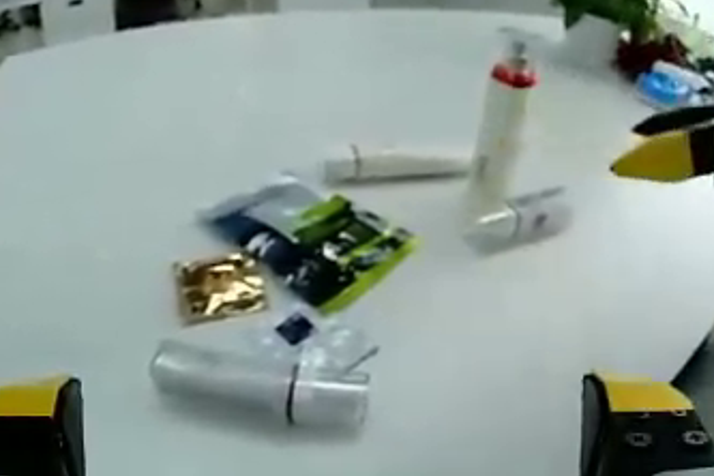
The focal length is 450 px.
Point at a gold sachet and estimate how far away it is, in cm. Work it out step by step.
Location: (221, 288)
Endpoints: (178, 294), (264, 279)
Apparent span = sqrt((264 - 178)^2 + (294 - 279)^2) = 87 px
Actual span: about 6.4 cm
Distance = focal length * actual span / apparent span = 450 * 6.4 / 87 = 33.1 cm
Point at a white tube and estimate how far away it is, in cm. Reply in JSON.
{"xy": [399, 164], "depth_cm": 44.6}
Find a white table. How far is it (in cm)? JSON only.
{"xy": [125, 123], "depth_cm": 55.0}
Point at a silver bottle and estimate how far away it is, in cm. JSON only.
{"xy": [258, 384], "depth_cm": 22.3}
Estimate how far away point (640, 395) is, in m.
0.079
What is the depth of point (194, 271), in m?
0.330
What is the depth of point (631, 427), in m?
0.068
